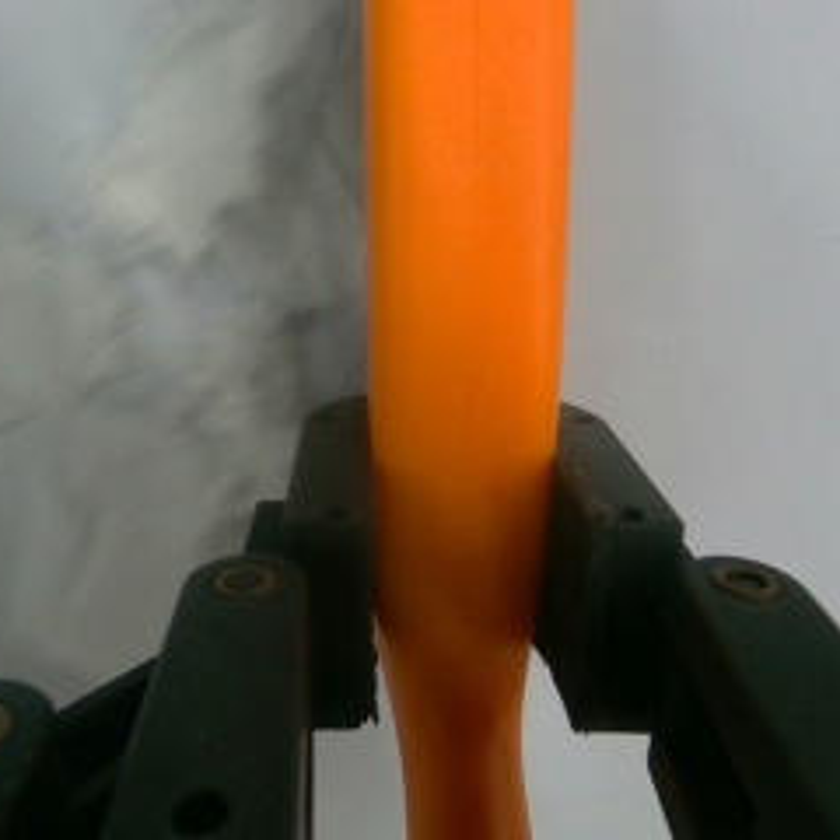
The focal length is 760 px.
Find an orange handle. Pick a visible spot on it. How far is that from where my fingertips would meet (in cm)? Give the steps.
Where the fingertips would meet: pixel (439, 477), depth ≈ 11.2 cm
Orange handle: pixel (467, 57), depth ≈ 7.7 cm
Ahead = object depth - fingertip depth = 7.7 - 11.2 = -3.5 cm
Right of the fingertips ≈ 0.0 cm
Down from the fingertips ≈ -4.5 cm
Straight-line distance = √(ahead² + right² + down²) = √((-3.5)² + 0.0² + (-4.5)²) = 5.7 cm
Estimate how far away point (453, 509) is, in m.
0.088
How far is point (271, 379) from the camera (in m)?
0.147
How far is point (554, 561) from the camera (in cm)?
8.7
